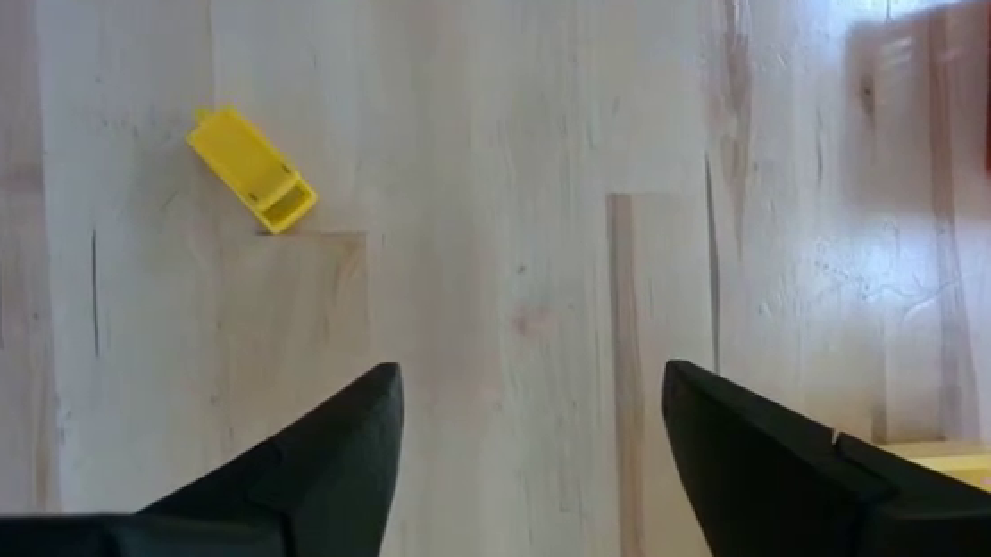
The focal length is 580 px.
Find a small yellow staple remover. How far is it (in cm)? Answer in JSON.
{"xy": [254, 170], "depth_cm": 16.1}
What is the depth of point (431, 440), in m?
0.196
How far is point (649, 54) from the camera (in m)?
0.218
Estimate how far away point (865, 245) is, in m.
0.247
